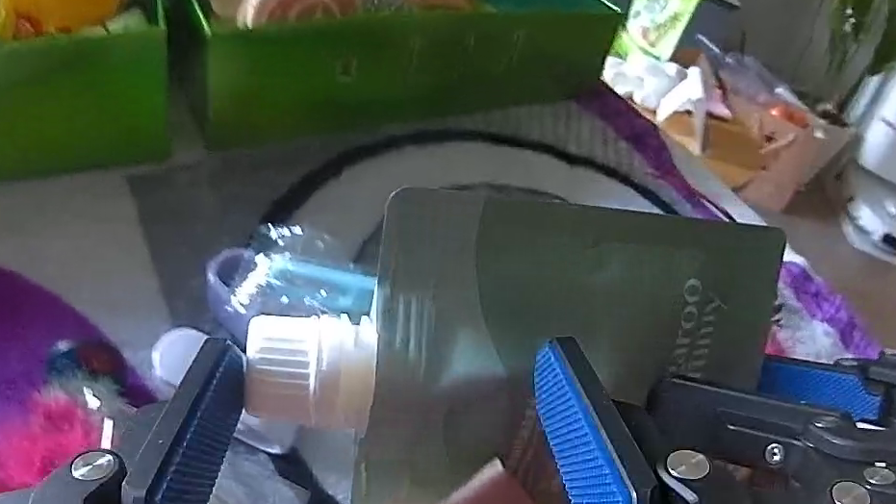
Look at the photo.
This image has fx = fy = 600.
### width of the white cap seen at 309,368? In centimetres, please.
About 2.7 centimeters across.

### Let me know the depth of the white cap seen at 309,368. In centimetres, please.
Depth: 11.6 centimeters.

